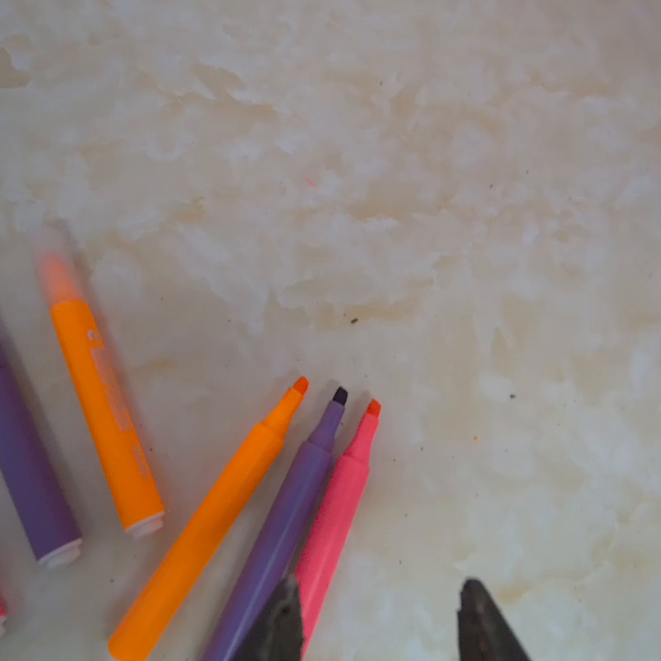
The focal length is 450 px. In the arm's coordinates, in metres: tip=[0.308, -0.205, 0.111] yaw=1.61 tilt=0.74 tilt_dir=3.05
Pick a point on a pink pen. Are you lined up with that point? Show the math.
Pink pen: at (319, 559)
Where the gripper would land if lowered vertically: (345, 546)
Offset right in the image ≈ -0.010 m
Offset up in the image ≈ -0.005 m
Image right, in the arm's axes = (cos(yaw), sin(yaw)) = (cos(1.61), sin(1.61)) = (-0.039, 0.999)
Image up, in the arm's axes = (-sin(yaw), cos(yaw)) = (-0.999, -0.039)
Move = offset right × image right + offset up × image up = -0.010 × (-0.039, 0.999) + (-0.005) × (-0.999, -0.039) = (0.005, -0.010) m
Target = tip + move = (0.308, -0.205) + (0.005, -0.010) = (0.313, -0.215) m
Distance to move = √(0.005² + (-0.010)²) = 0.011 m
Lined up (within 0.02 m)? 0.011 < 0.02, so yes
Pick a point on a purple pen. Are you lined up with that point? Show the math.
Purple pen: at (21, 454)
Where the gripper would land if lowered vertically: (345, 546)
Offset right in the image ≈ -0.128 m
Offset up in the image ≈ 0.034 m
Image right, in the arm's axes = (cos(yaw), sin(yaw)) = (cos(1.61), sin(1.61)) = (-0.039, 0.999)
Image up, in the arm's axes = (-sin(yaw), cos(yaw)) = (-0.999, -0.039)
Move = offset right × image right + offset up × image up = -0.128 × (-0.039, 0.999) + 0.034 × (-0.999, -0.039) = (-0.029, -0.129) m
Target = tip + move = (0.308, -0.205) + (-0.029, -0.129) = (0.279, -0.334) m
Distance to move = √((-0.029)² + (-0.129)²) = 0.132 m
Lined up (within 0.02 m)? 0.132 ≥ 0.02, so no
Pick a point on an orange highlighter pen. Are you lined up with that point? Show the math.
Orange highlighter pen: at (127, 473)
Where the gripper would land if lowered vertically: (345, 546)
Offset right in the image ≈ -0.087 m
Offset up in the image ≈ 0.027 m
Image right, in the arm's axes = (cos(yaw), sin(yaw)) = (cos(1.61), sin(1.61)) = (-0.039, 0.999)
Image up, in the arm's axes = (-sin(yaw), cos(yaw)) = (-0.999, -0.039)
Move = offset right × image right + offset up × image up = -0.087 × (-0.039, 0.999) + 0.027 × (-0.999, -0.039) = (-0.024, -0.088) m
Target = tip + move = (0.308, -0.205) + (-0.024, -0.088) = (0.284, -0.293) m
Distance to move = √((-0.024)² + (-0.088)²) = 0.091 m
Lined up (within 0.02 m)? 0.091 ≥ 0.02, so no
